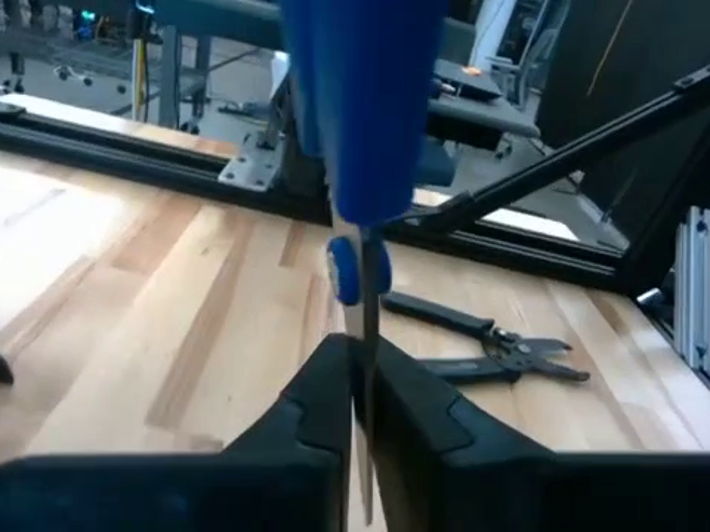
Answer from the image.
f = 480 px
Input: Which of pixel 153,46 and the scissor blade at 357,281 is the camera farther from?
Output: Pixel 153,46
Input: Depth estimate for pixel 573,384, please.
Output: 0.366 m
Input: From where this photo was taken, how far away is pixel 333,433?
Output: 0.062 m
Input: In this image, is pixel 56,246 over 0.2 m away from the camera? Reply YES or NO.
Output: YES
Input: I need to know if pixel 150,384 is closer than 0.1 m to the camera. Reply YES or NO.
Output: NO
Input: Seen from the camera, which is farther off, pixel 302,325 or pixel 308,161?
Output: Pixel 308,161
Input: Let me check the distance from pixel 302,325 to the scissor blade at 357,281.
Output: 0.265 m
